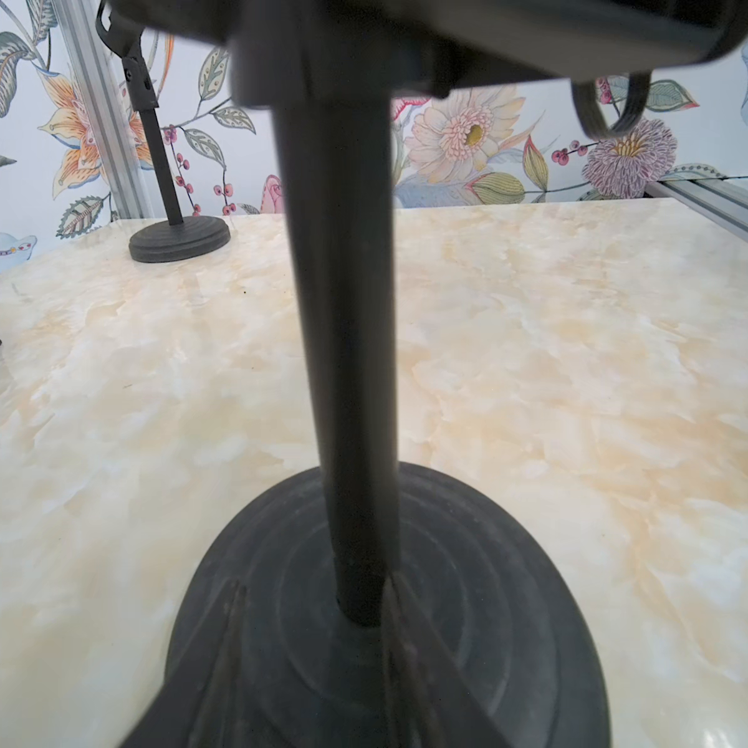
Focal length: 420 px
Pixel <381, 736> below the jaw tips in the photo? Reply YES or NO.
YES
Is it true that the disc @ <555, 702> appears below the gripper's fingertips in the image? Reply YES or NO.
YES
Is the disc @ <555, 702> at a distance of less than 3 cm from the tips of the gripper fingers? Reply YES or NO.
NO
